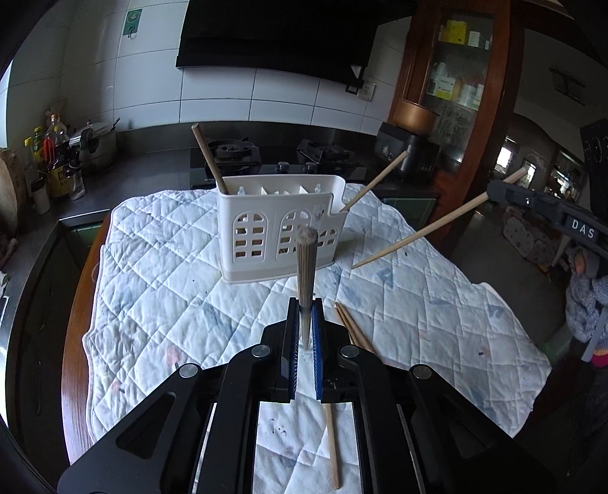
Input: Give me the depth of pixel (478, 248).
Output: Looks like 233.6 centimetres.
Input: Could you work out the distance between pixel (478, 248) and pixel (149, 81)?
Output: Roughly 334.7 centimetres.
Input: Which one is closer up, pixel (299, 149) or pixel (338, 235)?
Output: Pixel (338, 235) is in front.
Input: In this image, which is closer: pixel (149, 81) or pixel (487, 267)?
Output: Pretty sure it's pixel (149, 81).
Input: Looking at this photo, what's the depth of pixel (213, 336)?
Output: The camera is 25.8 centimetres from pixel (213, 336).
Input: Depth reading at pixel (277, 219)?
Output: Looks like 29.3 centimetres.
